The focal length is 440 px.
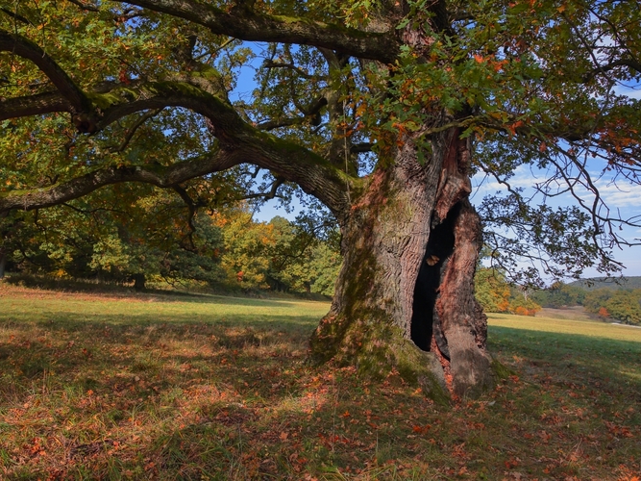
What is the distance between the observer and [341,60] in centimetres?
1089

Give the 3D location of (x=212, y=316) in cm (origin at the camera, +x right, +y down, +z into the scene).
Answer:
(-489, 343, 1990)

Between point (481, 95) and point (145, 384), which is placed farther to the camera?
point (145, 384)

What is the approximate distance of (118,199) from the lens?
1084 cm

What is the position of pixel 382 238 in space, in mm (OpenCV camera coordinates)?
(1018, -39, 7242)

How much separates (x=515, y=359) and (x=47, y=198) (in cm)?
1147

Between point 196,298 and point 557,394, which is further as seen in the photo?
point 196,298

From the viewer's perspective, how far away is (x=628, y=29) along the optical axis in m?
7.33

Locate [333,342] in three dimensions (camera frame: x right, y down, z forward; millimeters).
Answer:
(215, 1658, 7153)

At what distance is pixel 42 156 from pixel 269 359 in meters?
6.71

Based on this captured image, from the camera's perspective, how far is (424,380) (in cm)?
625

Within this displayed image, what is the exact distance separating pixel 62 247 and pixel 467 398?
28.2 metres

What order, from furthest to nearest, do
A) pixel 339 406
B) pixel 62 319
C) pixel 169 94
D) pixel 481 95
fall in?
1. pixel 62 319
2. pixel 169 94
3. pixel 339 406
4. pixel 481 95

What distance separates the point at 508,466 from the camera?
4.25 meters

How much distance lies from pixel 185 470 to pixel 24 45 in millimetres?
5024

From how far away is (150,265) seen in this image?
33.6 m

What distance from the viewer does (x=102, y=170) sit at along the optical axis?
324 inches

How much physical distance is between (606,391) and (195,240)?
10.5 meters

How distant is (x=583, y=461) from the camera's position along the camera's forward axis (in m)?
4.56

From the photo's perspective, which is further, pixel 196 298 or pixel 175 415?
pixel 196 298

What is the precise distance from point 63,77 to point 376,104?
408 cm

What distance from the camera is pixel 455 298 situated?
7.73 m

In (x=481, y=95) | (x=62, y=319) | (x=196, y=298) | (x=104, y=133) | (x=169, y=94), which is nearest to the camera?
(x=481, y=95)
